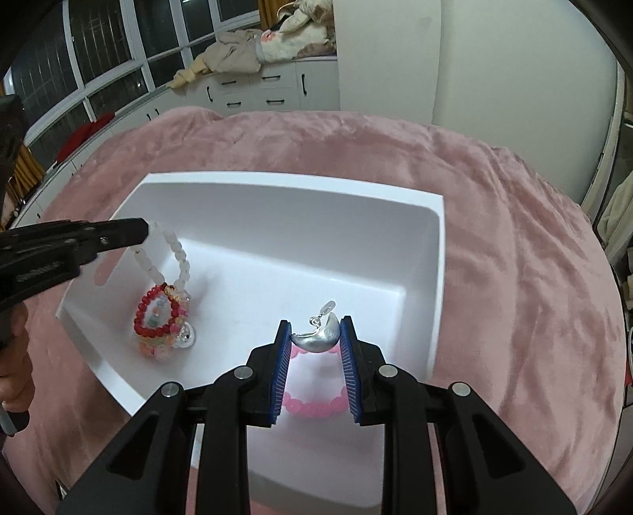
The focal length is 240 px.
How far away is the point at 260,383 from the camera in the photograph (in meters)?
0.076

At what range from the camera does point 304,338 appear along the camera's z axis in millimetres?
112

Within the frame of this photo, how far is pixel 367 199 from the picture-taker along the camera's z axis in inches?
5.63

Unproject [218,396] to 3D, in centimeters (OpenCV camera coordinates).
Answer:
(-3.1, 4.2, 6.5)

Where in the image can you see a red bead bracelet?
(147, 313)

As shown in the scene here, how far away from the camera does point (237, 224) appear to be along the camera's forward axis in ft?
0.687

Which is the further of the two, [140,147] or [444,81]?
[444,81]

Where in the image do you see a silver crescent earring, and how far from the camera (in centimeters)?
(317, 337), 11.1 centimeters

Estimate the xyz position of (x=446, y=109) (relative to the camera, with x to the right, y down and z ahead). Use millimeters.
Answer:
(501, -593, 695)

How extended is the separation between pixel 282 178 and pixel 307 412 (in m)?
0.171

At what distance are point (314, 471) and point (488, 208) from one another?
1.024ft

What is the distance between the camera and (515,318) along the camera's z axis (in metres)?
0.163

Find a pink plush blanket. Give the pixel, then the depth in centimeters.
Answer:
(514, 238), 20.8 centimeters

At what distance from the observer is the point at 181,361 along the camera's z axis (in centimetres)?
19.1

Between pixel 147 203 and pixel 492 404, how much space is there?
0.382 metres

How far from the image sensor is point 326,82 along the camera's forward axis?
103.3cm

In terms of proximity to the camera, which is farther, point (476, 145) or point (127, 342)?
point (476, 145)

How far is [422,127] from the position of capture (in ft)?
1.206

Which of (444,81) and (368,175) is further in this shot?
(444,81)

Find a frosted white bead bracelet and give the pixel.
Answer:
(177, 252)

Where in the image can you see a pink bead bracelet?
(317, 406)

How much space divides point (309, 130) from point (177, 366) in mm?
393
